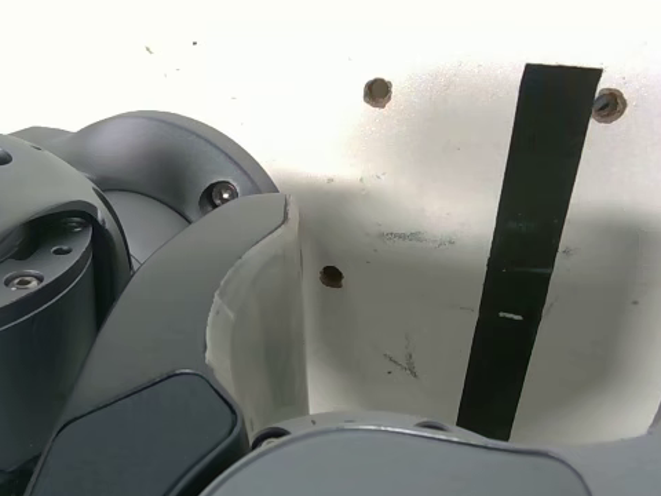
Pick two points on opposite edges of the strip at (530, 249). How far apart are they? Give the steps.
Actual span ≈ 2.0 cm
Opposite edges: (492, 242), (555, 255)
Span in pixels = √((555 - 492)² + (255 - 242)²) = 64 px
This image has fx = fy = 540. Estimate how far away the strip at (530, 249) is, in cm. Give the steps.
Distance from the camera = focal length × actual span / span in pixels = 540 × 2.0 / 64 = 16.9 cm
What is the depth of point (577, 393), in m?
0.188
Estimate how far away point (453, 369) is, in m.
0.198
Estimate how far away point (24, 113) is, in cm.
20.4
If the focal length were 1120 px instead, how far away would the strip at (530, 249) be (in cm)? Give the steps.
Distance from the camera = focal length × actual span / span in pixels = 1120 × 2.0 / 64 = 35.0 cm
